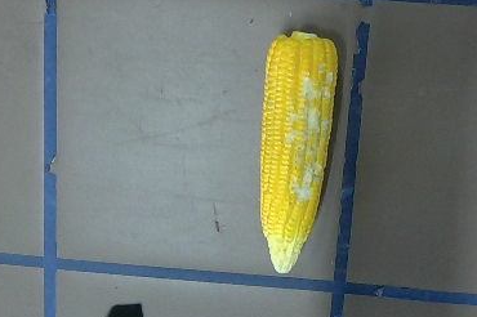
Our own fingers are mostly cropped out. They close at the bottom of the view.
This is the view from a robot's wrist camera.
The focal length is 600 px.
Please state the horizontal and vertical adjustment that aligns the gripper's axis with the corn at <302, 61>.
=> You'd move 0.006m right and 0.058m up.
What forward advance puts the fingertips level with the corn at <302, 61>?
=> 0.263m along the approach axis.
